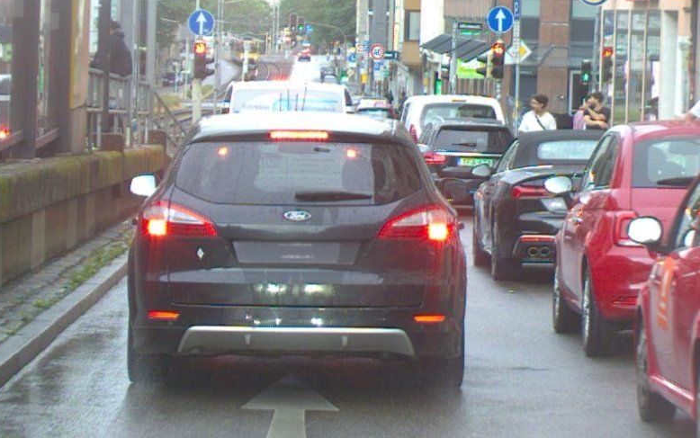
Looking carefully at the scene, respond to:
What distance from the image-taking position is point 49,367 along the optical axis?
57.8ft

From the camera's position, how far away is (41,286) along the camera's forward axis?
76.9 feet

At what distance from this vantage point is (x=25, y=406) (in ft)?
52.5

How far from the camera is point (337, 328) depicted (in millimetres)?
15355

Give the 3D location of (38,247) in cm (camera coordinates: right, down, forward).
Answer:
(-236, 21, 2335)

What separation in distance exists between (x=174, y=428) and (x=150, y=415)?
0.23 meters

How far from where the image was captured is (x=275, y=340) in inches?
603

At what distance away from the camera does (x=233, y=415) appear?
15.7 meters

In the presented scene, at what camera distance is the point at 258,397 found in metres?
15.1

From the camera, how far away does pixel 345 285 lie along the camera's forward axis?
1531 centimetres

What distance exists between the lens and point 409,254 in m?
15.4

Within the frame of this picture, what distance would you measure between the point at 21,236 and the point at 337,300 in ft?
22.8

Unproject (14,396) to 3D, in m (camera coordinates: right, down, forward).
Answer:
(-1.73, 0.91, 15.93)

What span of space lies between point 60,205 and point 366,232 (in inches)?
353

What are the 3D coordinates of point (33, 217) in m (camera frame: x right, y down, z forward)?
(-2.24, -0.01, 21.83)
